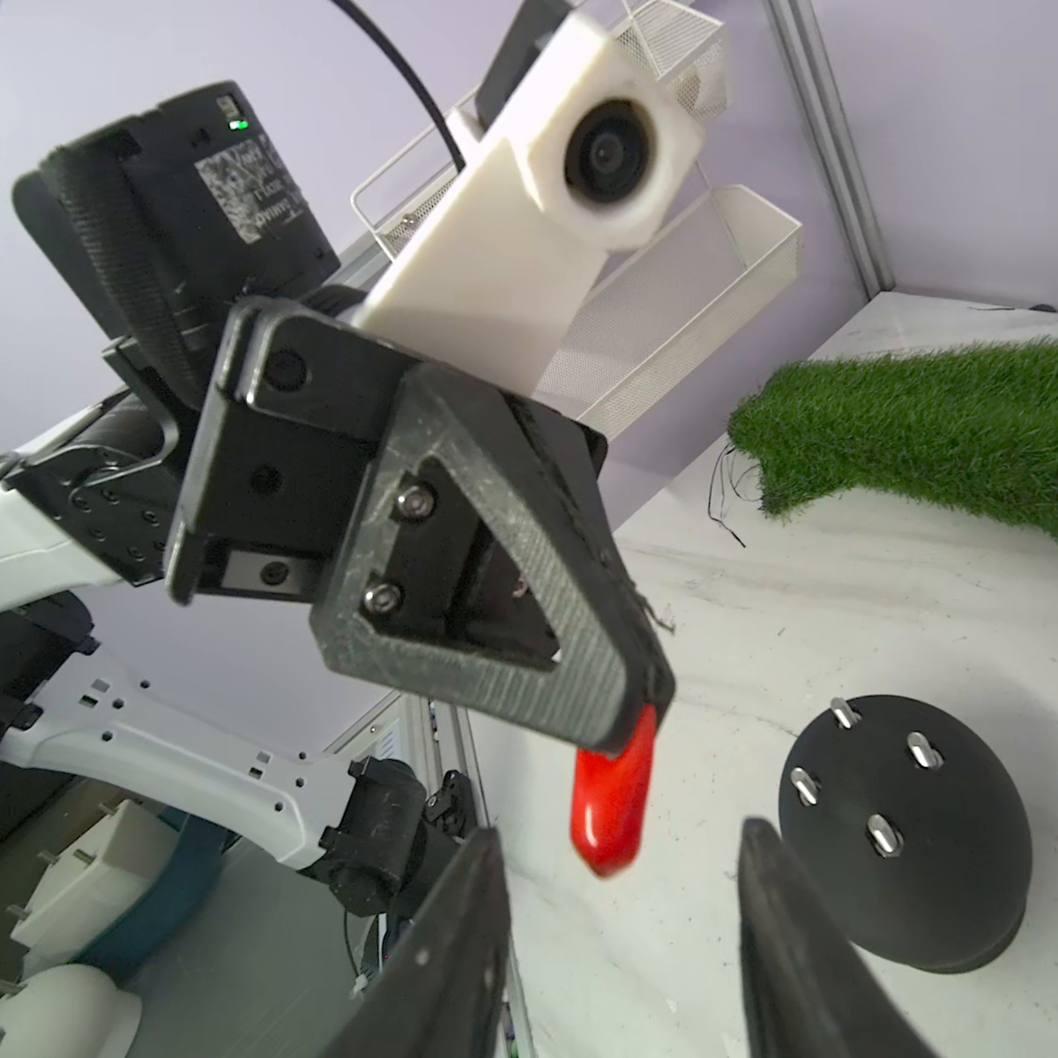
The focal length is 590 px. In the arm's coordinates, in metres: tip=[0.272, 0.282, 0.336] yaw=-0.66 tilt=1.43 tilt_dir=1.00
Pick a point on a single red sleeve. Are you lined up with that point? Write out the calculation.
Single red sleeve: at (613, 806)
Where the gripper would land if it went straight down: (617, 854)
Gap right in the image ≈ 0.006 m
Gap up in the image ≈ 0.001 m
Image right, in the arm's axes = (cos(yaw), sin(yaw)) = (cos(-0.66), sin(-0.66)) = (0.790, -0.613)
Image up, in the arm's axes = (-sin(yaw), cos(yaw)) = (0.613, 0.790)
Move = gap right * image right + gap up * image up = 0.006 * (0.790, -0.613) + 0.001 * (0.613, 0.790) = (0.005, -0.003) m
Goal = tip + move = (0.272, 0.282) + (0.005, -0.003) = (0.277, 0.279) m
Length of the move = sqrt(0.005^2 + (-0.003)^2) = 0.006 m
Lined up (within 0.02 m)? 0.006 < 0.02, so yes
